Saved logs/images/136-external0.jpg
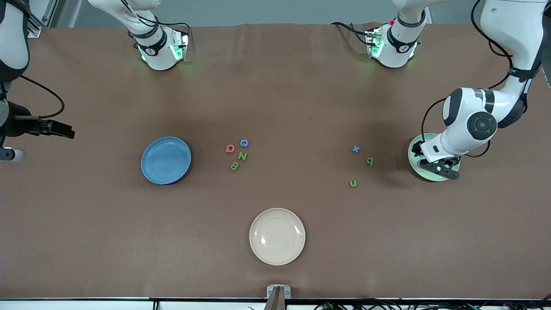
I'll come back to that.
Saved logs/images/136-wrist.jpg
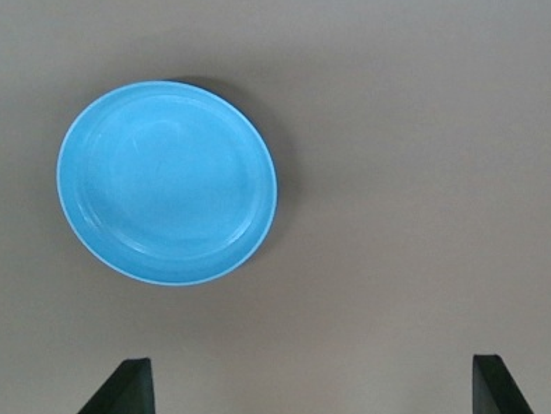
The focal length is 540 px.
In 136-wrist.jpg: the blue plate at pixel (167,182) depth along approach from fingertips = 353 mm
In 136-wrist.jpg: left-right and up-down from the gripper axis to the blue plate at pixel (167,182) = left by 158 mm / up by 6 mm
